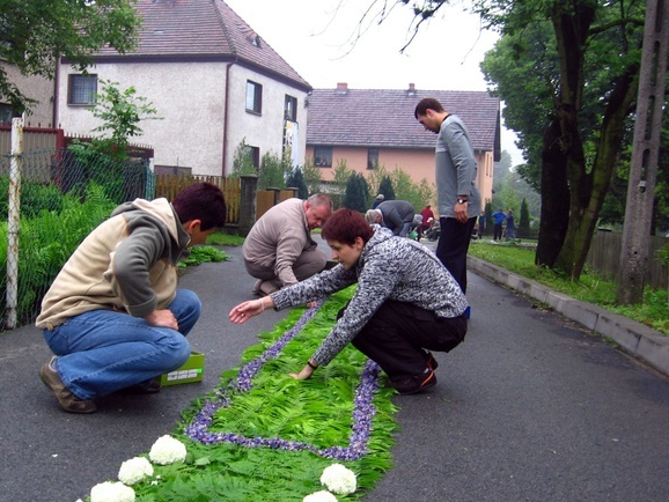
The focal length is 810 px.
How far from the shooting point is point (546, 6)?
1131 centimetres

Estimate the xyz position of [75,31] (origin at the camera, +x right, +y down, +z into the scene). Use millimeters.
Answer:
(-5350, -4536, 16497)

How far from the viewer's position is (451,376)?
6.00m

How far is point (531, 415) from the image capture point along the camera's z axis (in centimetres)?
500

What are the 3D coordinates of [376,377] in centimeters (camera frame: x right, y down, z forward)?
(29, 87, 558)

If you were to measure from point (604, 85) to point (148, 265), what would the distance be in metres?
30.3

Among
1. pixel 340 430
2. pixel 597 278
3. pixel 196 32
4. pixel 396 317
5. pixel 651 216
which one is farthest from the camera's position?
pixel 196 32

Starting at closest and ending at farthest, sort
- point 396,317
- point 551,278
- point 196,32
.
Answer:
point 396,317 → point 551,278 → point 196,32

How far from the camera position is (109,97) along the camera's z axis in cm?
1282

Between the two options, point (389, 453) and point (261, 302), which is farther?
point (261, 302)

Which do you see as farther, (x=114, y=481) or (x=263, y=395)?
(x=263, y=395)

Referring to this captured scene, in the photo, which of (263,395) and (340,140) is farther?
(340,140)

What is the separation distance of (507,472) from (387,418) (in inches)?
36.6

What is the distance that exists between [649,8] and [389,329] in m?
6.73

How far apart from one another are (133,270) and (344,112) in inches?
2127

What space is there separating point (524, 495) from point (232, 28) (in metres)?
35.2

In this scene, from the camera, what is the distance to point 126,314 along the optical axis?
4474 mm

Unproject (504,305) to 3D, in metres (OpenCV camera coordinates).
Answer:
(2.29, 0.74, 10.96)

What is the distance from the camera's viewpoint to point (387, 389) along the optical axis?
5.34m

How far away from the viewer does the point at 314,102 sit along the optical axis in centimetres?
5843

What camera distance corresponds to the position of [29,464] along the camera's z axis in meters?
3.63

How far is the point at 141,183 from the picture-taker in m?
13.4

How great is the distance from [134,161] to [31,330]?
7.47 m
